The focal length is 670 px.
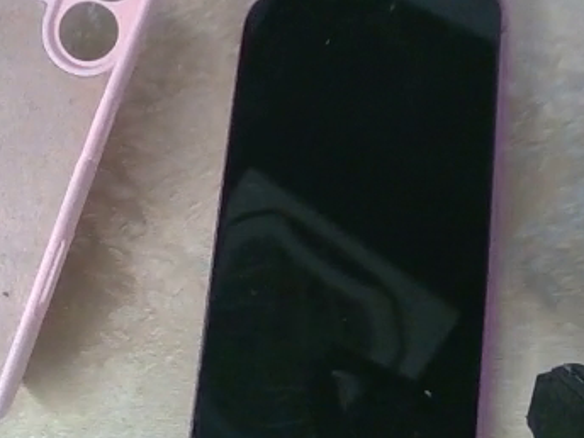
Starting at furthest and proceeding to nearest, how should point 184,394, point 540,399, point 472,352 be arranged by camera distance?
point 184,394 > point 472,352 > point 540,399

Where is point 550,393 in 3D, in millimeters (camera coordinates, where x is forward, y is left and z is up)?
(95, -35, -24)

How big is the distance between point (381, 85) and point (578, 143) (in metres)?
0.05

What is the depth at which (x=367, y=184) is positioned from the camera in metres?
0.17

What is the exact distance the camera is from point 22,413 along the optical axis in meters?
0.20

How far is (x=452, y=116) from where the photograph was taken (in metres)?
0.17

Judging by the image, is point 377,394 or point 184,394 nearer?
point 377,394

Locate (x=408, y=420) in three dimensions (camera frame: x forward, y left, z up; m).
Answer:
(0.158, -0.026, -0.046)

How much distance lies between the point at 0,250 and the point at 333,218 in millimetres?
90

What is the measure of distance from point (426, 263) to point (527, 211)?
2.8cm

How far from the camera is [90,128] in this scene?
0.16m

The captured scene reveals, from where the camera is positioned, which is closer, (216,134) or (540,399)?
(540,399)

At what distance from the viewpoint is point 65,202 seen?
164 millimetres

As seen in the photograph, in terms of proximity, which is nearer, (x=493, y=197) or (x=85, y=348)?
(x=493, y=197)

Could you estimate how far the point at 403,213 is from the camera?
16.5 cm

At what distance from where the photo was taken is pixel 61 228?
6.50 inches

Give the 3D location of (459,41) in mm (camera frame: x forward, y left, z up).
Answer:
(168, -42, 45)

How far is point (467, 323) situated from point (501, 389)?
18 mm

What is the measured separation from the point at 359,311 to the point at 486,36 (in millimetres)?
75

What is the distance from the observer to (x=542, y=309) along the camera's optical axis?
0.526 feet

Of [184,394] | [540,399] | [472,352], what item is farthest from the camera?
[184,394]

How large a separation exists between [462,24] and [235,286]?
3.49 inches

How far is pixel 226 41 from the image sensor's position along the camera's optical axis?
199 millimetres
